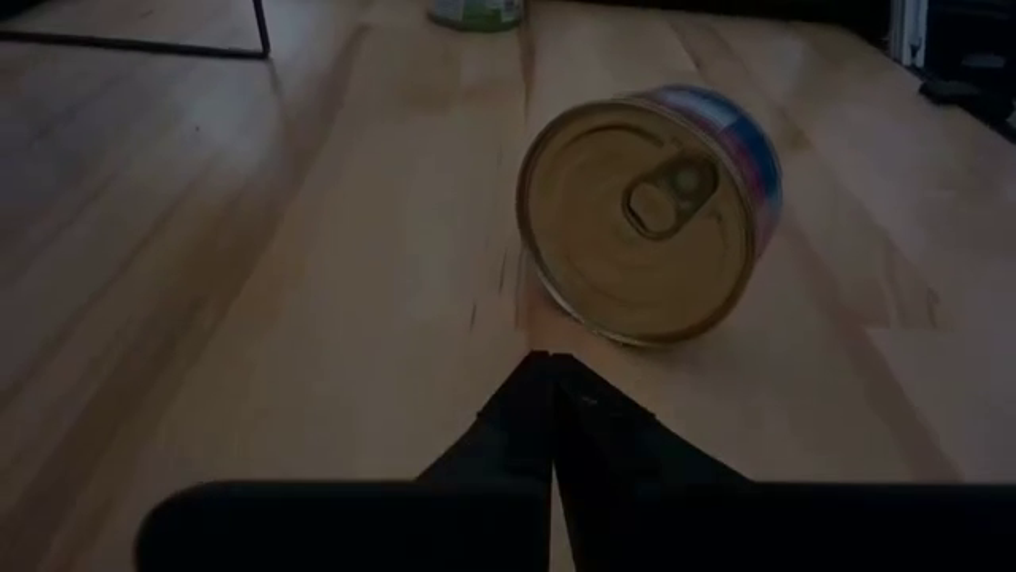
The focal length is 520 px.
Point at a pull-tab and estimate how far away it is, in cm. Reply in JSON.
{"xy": [683, 181], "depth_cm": 15.5}
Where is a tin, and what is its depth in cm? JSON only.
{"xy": [651, 196], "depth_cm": 16.4}
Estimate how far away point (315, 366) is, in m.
0.178
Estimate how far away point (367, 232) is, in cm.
23.2
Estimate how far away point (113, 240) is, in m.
0.215
